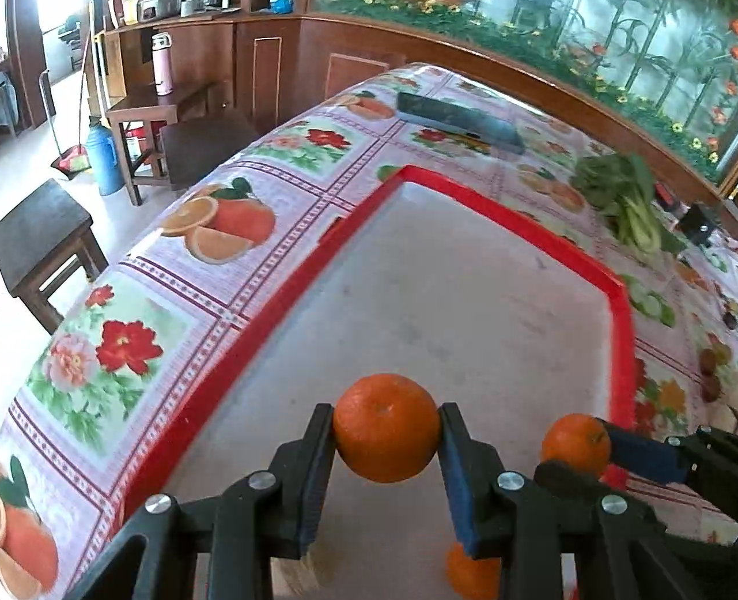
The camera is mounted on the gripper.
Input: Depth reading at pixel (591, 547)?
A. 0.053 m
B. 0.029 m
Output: A
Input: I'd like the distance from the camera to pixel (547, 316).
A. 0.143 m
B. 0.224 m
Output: B
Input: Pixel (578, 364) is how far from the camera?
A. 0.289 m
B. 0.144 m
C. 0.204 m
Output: C
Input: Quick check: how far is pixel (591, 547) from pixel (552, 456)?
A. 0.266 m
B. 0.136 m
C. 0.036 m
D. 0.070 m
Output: D
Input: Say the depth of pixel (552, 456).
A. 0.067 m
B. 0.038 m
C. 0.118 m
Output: C
